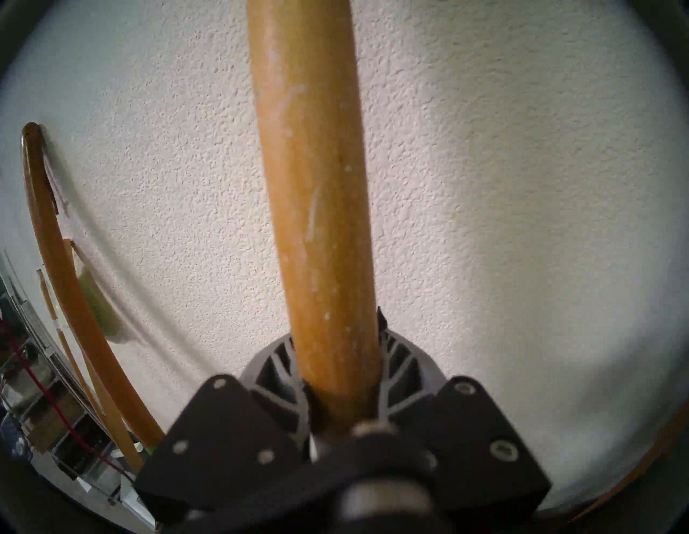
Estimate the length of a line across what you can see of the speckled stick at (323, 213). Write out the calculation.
True span ≈ 2.8 cm
Endpoints: (271, 219), (369, 209)
Span in the image = sqrt((369 - 271)^2 + (219 - 209)^2) = 99 px
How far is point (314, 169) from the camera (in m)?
0.07
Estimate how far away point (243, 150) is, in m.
0.17
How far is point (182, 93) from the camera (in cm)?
16.2
